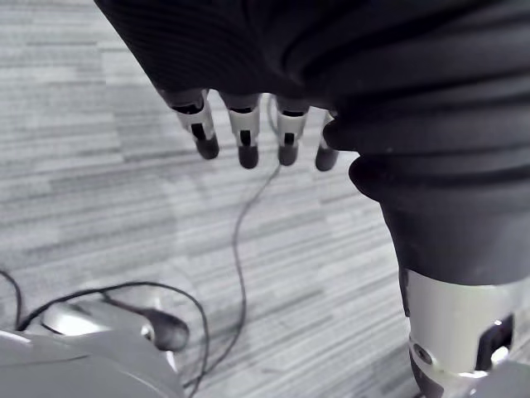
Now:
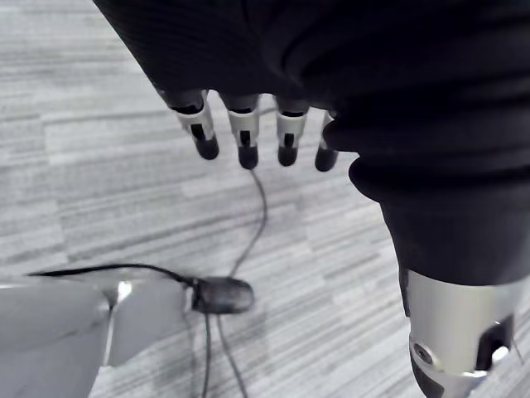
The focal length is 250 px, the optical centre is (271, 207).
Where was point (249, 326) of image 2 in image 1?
[259, 228]
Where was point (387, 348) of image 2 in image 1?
[365, 259]
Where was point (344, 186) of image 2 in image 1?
hidden
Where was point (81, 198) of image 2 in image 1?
[129, 116]
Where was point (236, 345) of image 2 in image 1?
[249, 240]
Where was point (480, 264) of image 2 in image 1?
on the gripper
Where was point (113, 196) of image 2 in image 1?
[154, 117]
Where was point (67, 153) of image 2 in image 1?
[116, 79]
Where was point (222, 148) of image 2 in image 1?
hidden
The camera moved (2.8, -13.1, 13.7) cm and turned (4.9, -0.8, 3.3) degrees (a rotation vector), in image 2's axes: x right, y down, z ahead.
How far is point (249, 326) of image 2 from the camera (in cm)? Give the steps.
In image 1: (259, 228)
Lens distortion: small
With the camera's turn undone = (259, 228) rotated by (-4.9, 0.8, -3.3) degrees = (264, 250)
Shift in y = 250 - 326 = -76 px
Pixels from centre = 250 - 207 = 43 px
Depth = (focal length · move down - pixels from centre · move ahead) / shift = (250 · (-13.1) - 43 · 13.7) / (-76) = (-3275 - 589.1) / (-76) = -3864.1 / (-76) = 50.8 cm
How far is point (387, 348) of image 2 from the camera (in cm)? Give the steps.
In image 1: (365, 259)
Lens distortion: small
With the camera's turn undone = (365, 259) rotated by (-4.9, 0.8, -3.3) degrees = (375, 276)
Shift in y = 276 - 348 = -72 px
Pixels from centre = 276 - 207 = 69 px
Depth = (focal length · move down - pixels from centre · move ahead) / shift = (250 · (-13.1) - 69 · 13.7) / (-72) = (-3275 - 945.3) / (-72) = -4220.3 / (-72) = 58.6 cm
